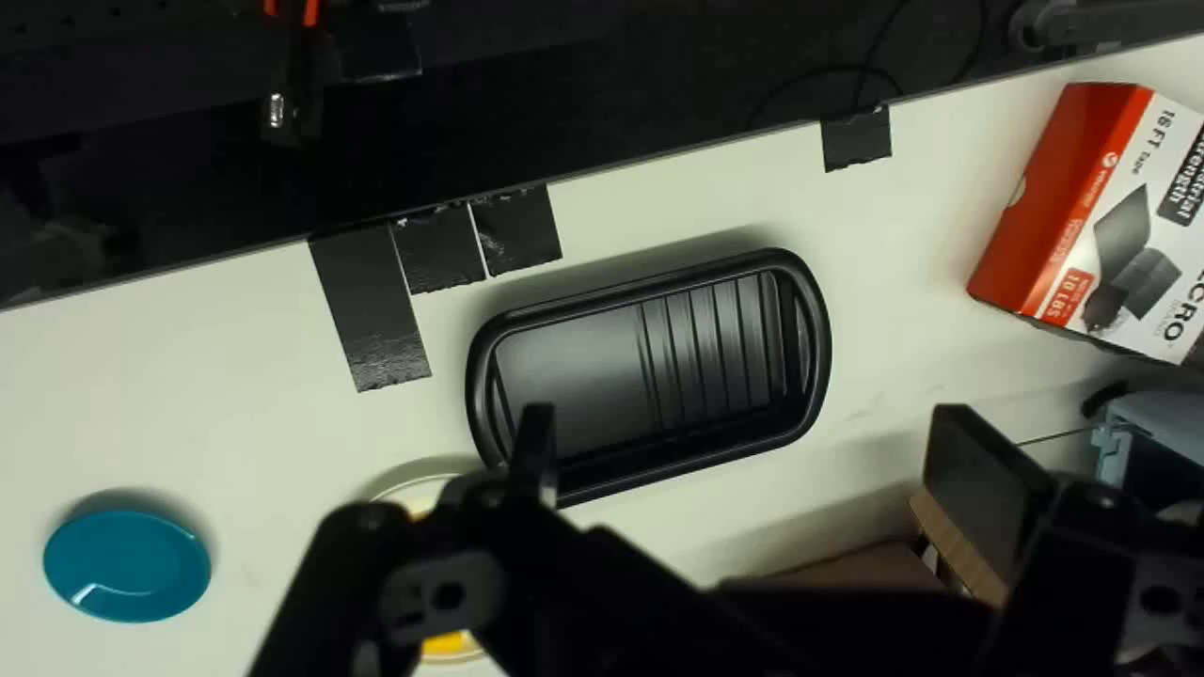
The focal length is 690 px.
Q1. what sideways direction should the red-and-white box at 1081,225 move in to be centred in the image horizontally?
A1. left

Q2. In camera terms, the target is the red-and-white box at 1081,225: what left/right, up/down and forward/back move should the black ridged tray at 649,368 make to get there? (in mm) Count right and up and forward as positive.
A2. (285, 96, -31)

